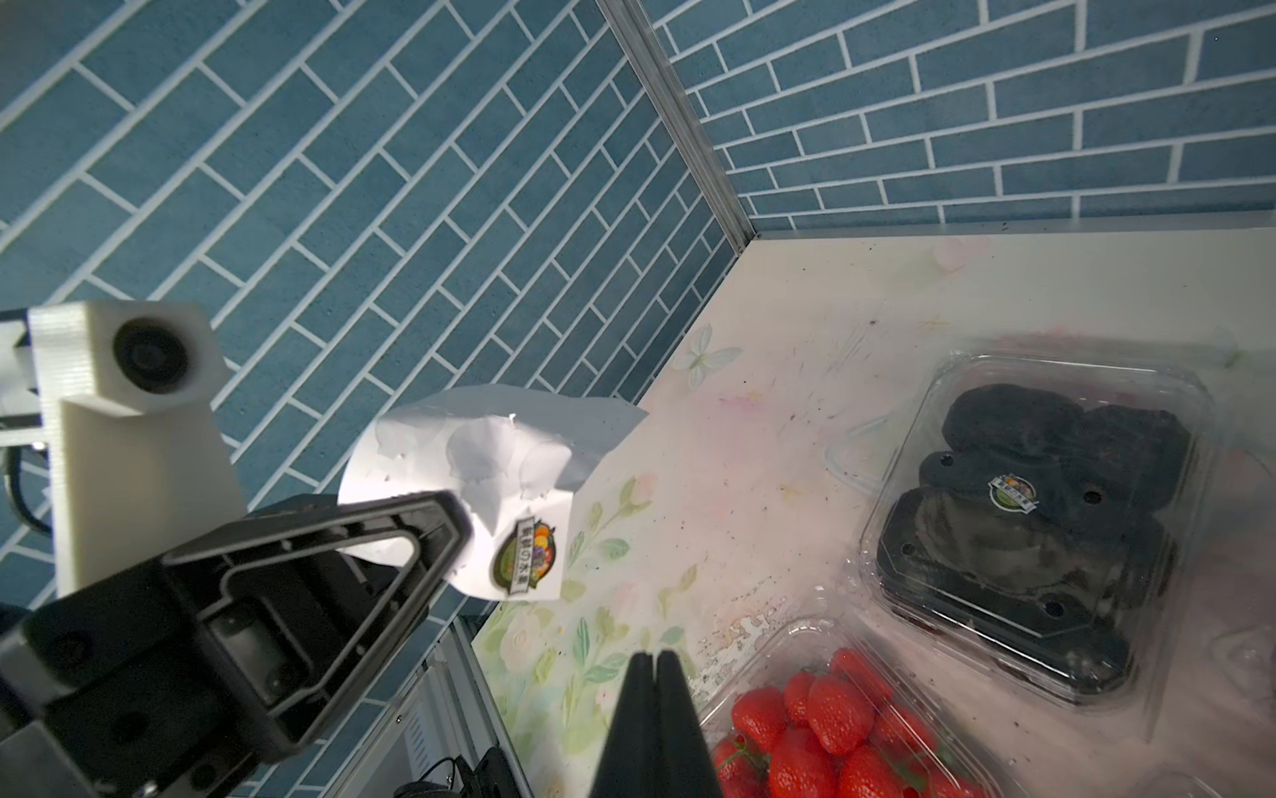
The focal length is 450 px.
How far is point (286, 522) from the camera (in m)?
0.122
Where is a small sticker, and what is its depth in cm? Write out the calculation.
Position in the image: (525, 558)
Edge pixels: (507, 590), (545, 525)
Size in the image = sqrt((545 - 507)^2 + (590 - 525)^2) = 75 px
Real size ≈ 1.9 cm
Distance from the camera = focal length * real size / size in the image = 450 * 1.9 / 75 = 11.4 cm
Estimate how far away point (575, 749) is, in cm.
44.1
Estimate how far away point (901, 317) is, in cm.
49.2
